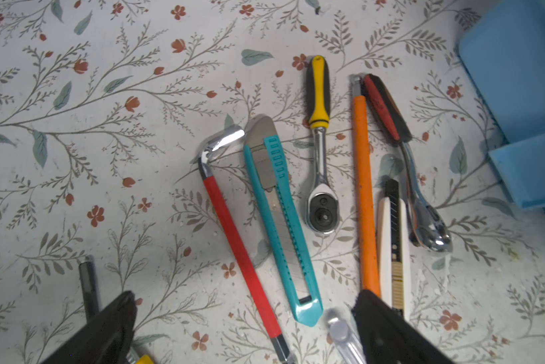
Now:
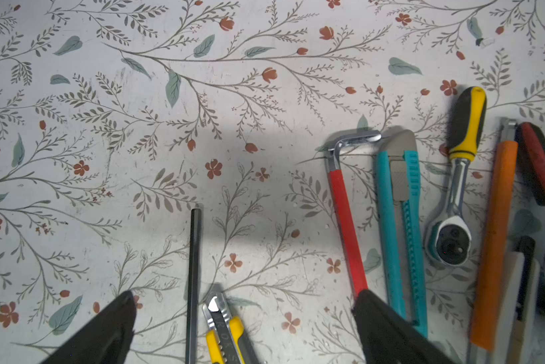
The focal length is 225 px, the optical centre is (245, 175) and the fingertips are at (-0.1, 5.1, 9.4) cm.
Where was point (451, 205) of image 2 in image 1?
[318, 174]
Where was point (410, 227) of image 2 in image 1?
[285, 209]
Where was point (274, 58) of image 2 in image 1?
[133, 85]
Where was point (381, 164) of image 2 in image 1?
[247, 157]
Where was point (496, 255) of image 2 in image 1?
[367, 207]
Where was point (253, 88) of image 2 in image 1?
[119, 122]
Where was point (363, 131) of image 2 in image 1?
[227, 131]
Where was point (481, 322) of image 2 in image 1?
[367, 274]
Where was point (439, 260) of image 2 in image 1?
[316, 230]
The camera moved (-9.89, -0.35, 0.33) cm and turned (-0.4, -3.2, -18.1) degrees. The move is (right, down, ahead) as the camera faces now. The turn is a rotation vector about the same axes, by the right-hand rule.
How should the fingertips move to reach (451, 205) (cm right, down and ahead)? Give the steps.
In image 1: (318, 174)
Lens distortion: small
With the camera's turn undone = (318, 174) rotated by (0.4, 3.2, 18.1) degrees = (329, 198)
Shift in x = 329 - 451 = -122 px
Pixels from centre = 329 - 245 = 84 px
Depth = (focal length * move right - pixels from centre * move ahead) / shift = (225 * (-9.89) - 84 * 0.33) / (-122) = (-2225.25 - 27.72) / (-122) = -2252.97 / (-122) = 18.5 cm
Right of the camera ≈ 17.1 cm
Down from the camera ≈ 2.3 cm
From the fingertips = (right, down, depth) - fingertips = (17.1, 2.3, 18.5) - (-0.1, 5.1, 9.4) = (17.2, -2.8, 9.1) cm
Between the fingers? no
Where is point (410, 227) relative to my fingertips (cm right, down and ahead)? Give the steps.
In image 1: (285, 209)
Lens distortion: small
With the camera's turn undone = (285, 209) rotated by (0.4, 3.2, 18.1) degrees = (285, 221)
Shift in x = 285 - 410 = -125 px
Pixels from centre = 285 - 245 = 40 px
Depth = (focal length * move right - pixels from centre * move ahead) / shift = (225 * (-9.89) - 40 * 0.33) / (-125) = (-2225.25 - 13.2) / (-125) = -2238.45 / (-125) = 17.9 cm
Right of the camera ≈ 13.2 cm
Down from the camera ≈ 3.9 cm
From the fingertips = (right, down, depth) - fingertips = (13.2, 3.9, 17.9) - (-0.1, 5.1, 9.4) = (13.3, -1.2, 8.5) cm
Between the fingers? no
